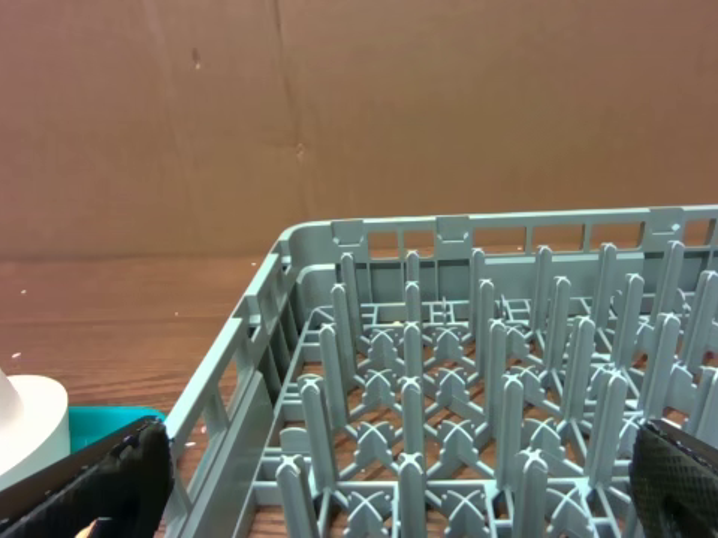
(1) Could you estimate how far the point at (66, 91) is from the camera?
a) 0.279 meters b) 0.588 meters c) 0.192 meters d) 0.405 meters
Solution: b
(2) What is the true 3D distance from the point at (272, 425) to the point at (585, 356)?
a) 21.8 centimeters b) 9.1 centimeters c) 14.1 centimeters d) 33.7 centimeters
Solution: a
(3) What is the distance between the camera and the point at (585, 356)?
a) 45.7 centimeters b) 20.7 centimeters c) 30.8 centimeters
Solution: c
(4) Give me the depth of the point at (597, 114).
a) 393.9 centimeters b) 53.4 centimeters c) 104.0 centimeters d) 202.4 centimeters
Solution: b
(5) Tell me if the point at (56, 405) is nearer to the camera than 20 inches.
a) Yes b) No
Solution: a
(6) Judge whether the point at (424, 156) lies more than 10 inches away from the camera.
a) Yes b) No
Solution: a
